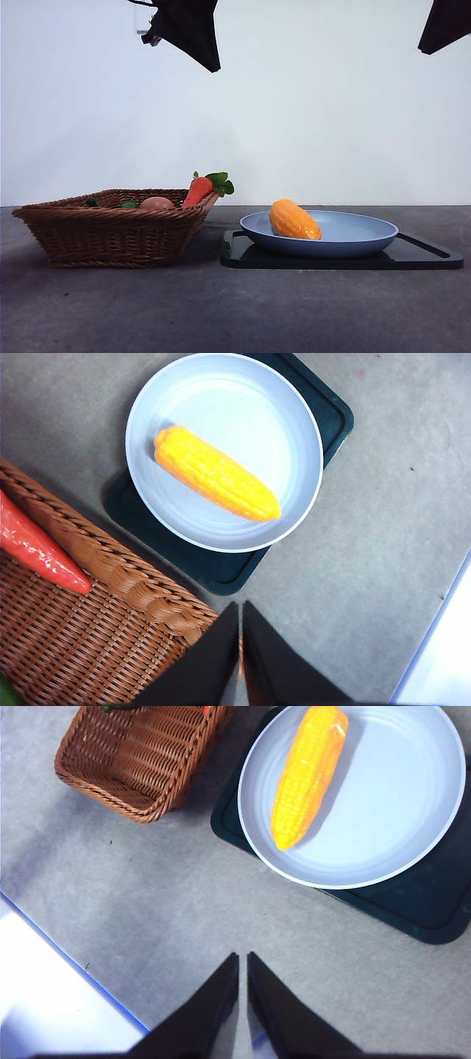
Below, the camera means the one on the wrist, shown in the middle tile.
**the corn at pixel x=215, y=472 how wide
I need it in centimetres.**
4.7 centimetres

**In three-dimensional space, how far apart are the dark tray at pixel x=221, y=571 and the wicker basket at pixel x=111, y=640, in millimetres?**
120 millimetres

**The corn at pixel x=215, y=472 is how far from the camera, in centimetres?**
31.9 centimetres

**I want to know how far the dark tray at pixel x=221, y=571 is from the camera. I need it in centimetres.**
34.7 centimetres

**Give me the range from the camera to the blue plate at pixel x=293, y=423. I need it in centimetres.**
37.0 centimetres

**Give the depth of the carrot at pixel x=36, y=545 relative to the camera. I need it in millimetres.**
266 millimetres

